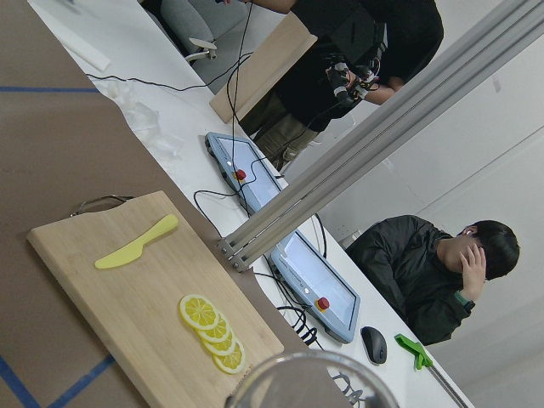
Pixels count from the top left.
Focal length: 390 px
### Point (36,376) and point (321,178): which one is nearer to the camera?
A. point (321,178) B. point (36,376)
B. point (36,376)

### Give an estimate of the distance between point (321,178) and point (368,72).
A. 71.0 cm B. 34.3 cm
A. 71.0 cm

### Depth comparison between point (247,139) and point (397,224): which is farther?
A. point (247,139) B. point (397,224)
B. point (397,224)

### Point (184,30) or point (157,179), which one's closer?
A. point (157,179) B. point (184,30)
A. point (157,179)

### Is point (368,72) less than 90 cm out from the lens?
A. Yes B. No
B. No

